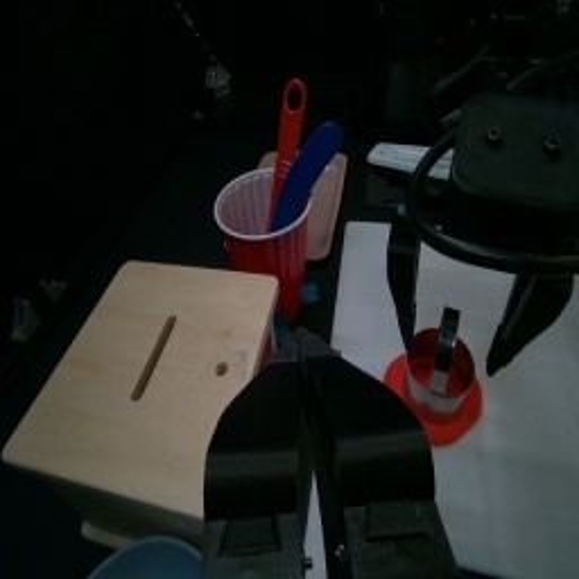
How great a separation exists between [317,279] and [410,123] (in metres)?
0.356

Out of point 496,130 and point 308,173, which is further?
point 308,173

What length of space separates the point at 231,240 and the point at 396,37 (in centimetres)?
45.0

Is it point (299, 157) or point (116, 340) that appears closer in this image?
point (116, 340)

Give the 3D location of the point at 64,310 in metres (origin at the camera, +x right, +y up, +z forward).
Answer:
(-0.302, -0.016, 0.464)

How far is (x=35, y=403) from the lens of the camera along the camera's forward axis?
0.246 meters

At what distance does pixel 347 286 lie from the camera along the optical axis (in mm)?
438

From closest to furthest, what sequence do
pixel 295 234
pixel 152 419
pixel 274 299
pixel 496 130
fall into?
pixel 496 130 < pixel 152 419 < pixel 274 299 < pixel 295 234

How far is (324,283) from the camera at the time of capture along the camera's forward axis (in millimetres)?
444

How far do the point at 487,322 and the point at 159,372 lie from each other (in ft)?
1.091

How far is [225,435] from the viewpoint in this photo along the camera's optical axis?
7.8 cm

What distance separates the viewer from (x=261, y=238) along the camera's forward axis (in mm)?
337

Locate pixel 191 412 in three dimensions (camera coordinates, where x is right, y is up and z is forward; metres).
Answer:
(-0.066, -0.058, 0.230)

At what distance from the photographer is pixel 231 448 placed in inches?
2.90

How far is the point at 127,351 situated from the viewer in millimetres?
264

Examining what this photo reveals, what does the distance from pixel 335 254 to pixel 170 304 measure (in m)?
0.249

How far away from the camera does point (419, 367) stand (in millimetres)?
313

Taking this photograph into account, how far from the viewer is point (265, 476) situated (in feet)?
0.231

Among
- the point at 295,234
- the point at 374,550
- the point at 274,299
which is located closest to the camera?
the point at 374,550

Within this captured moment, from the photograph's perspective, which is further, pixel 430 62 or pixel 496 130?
pixel 430 62

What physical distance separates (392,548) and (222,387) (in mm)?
184

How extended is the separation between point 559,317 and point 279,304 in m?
0.299

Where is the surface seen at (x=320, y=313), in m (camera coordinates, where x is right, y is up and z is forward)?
(0.033, -0.016, 0.416)
